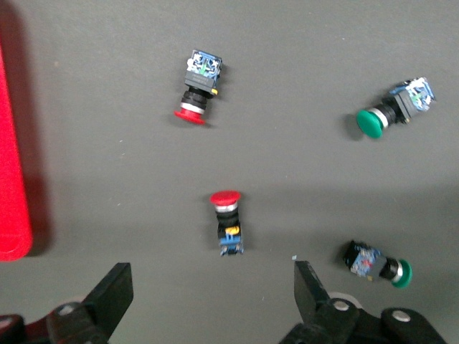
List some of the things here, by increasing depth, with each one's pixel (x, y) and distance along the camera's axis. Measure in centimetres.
red plastic object: [186, 115]; 31.8 cm
green push button switch: [368, 122]; 32.5 cm
red plastic object: [227, 198]; 34.7 cm
green push button switch: [407, 276]; 36.7 cm
red plastic object: [16, 235]; 38.3 cm

